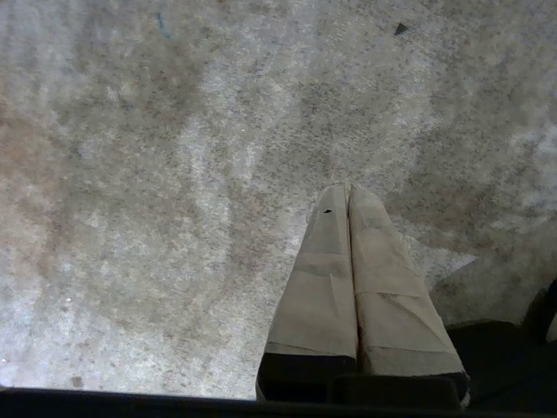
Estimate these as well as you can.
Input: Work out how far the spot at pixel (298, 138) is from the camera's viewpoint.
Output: 433 mm.
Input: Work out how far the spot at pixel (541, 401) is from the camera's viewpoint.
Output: 270 mm.
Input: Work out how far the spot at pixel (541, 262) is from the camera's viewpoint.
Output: 447 mm.
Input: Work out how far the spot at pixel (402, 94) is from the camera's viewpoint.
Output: 402 mm.
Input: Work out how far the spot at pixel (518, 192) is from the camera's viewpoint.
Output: 422 mm.
